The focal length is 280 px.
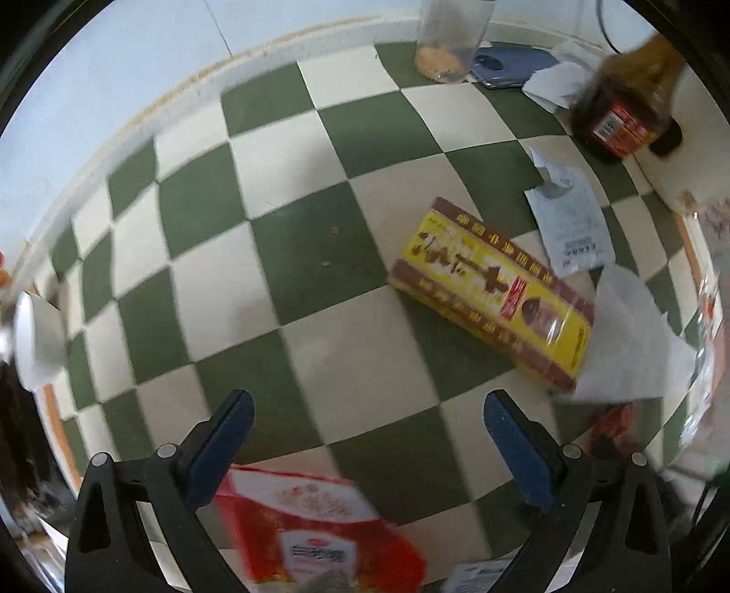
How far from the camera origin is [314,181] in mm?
200

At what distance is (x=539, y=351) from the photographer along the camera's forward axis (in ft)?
0.557

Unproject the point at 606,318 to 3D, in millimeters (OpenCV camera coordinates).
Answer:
(211, 8, 181)

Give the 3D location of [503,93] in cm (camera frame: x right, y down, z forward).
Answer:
(15.3, -24.4, 21.7)

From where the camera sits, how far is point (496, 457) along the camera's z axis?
169mm

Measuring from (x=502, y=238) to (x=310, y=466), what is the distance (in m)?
0.214

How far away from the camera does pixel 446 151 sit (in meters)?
0.204

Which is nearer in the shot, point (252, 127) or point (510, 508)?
point (510, 508)

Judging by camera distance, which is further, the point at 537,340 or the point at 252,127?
the point at 252,127

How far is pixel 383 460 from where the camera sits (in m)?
0.173

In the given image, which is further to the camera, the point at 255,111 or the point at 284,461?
the point at 255,111

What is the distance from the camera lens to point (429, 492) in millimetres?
168

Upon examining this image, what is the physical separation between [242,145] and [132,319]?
0.189 meters

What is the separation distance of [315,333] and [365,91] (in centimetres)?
23.3

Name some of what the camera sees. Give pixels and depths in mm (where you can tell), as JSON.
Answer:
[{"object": "white cup", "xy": [36, 337]}, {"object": "receipt", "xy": [568, 227], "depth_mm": 194}, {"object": "blue phone", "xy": [515, 63]}, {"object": "brown sauce bottle", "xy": [625, 109]}, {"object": "red-and-white packet", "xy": [315, 534], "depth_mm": 156}, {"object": "yellow box", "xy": [493, 297], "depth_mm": 176}]

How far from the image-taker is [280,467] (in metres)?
0.173

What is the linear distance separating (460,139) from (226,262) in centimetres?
22.4

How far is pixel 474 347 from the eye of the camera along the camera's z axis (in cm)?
18.2
